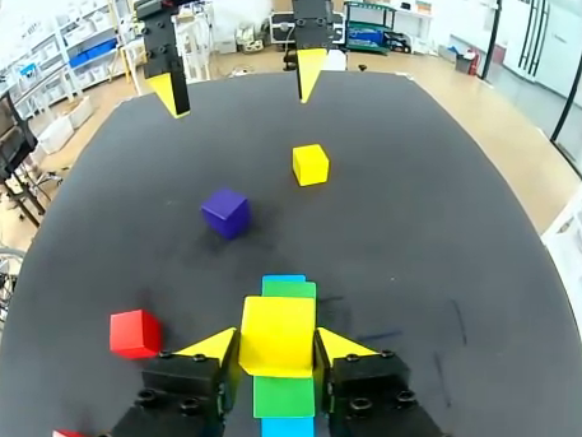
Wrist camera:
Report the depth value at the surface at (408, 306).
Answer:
19.7 centimetres
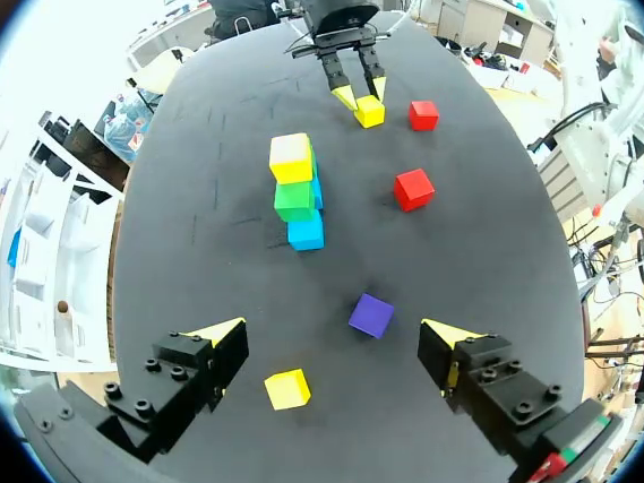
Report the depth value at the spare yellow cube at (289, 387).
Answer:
17.8 centimetres
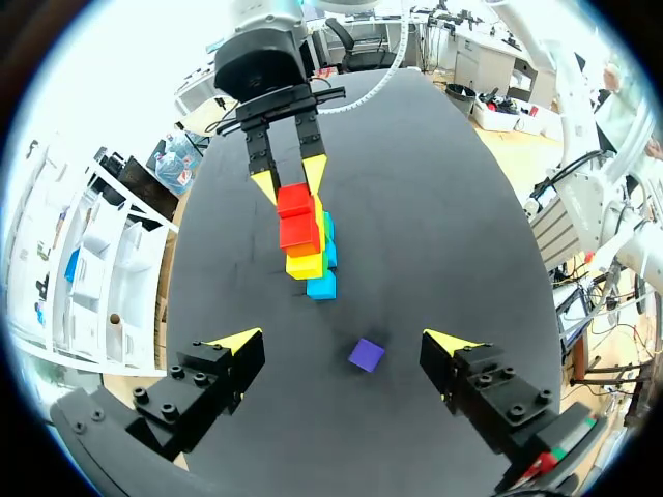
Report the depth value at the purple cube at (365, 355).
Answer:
21.9 centimetres
